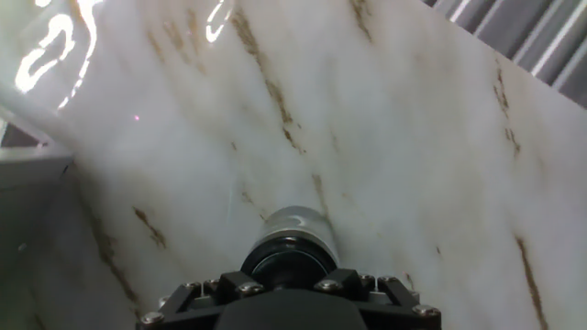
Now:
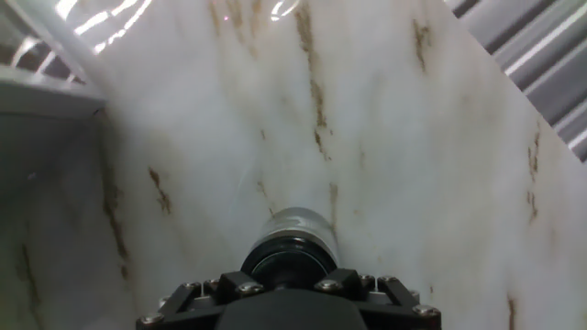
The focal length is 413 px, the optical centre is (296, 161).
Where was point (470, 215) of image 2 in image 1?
[456, 168]
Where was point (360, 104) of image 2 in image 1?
[319, 90]
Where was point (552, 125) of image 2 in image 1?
[511, 57]
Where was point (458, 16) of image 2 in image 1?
out of view
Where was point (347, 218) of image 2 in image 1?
[337, 204]
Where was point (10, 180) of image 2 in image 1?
[1, 256]
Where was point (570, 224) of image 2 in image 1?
[556, 149]
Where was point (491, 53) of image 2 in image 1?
[431, 5]
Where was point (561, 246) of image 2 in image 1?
[553, 173]
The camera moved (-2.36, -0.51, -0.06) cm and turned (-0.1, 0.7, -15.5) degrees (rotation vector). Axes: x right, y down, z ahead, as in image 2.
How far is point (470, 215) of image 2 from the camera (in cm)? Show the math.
Same point in image 1: (456, 168)
Lens distortion: small
Without the rotation = (456, 168) rotated by (0.1, -0.7, 15.5) degrees = (443, 209)
Parallax in x = 443 - 470 = -27 px
Pixels from centre = 443 - 296 = 147 px
Depth = (focal length · move right - pixels from centre · move ahead) / parallax = (413 · (-2.36) - 147 · (-0.06)) / (-27) = (-974.68 - (-8.82)) / (-27) = -965.86 / (-27) = 35.8 cm
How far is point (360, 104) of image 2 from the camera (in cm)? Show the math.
Same point in image 1: (319, 90)
Lens distortion: small
Without the rotation = (319, 90) rotated by (0.1, -0.7, 15.5) degrees = (332, 97)
Parallax in x = 332 - 360 = -28 px
Pixels from centre = 332 - 296 = 36 px
Depth = (focal length · move right - pixels from centre · move ahead) / parallax = (413 · (-2.36) - 36 · (-0.06)) / (-28) = (-974.68 - (-2.16)) / (-28) = -972.52 / (-28) = 34.7 cm
